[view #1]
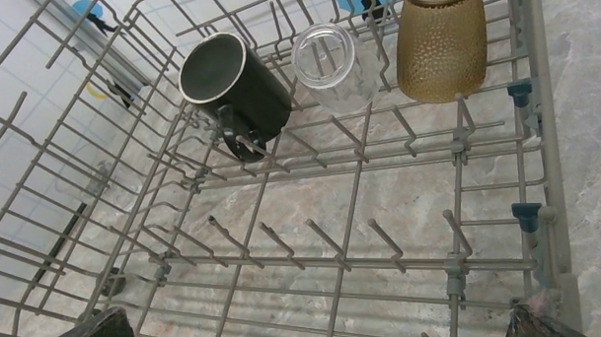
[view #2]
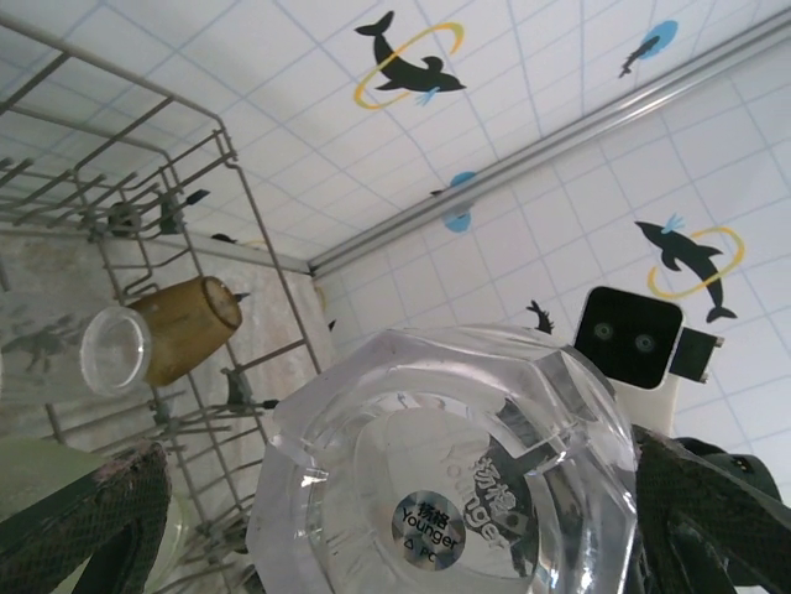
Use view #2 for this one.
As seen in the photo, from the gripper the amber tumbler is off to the left.
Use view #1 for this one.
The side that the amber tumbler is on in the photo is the right.
